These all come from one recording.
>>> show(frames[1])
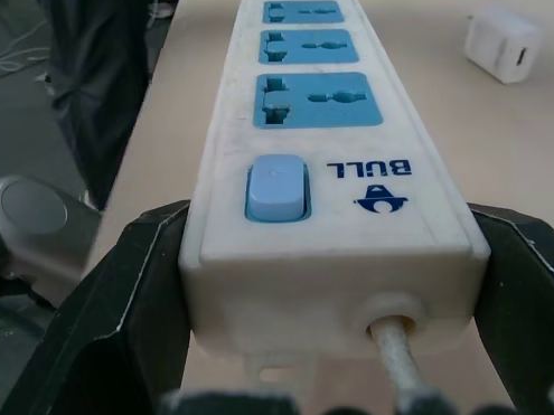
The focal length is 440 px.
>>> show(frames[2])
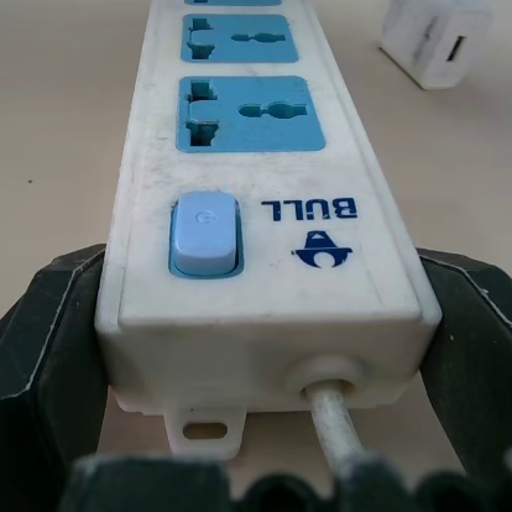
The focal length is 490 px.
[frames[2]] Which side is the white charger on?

right

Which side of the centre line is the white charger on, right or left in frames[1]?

right

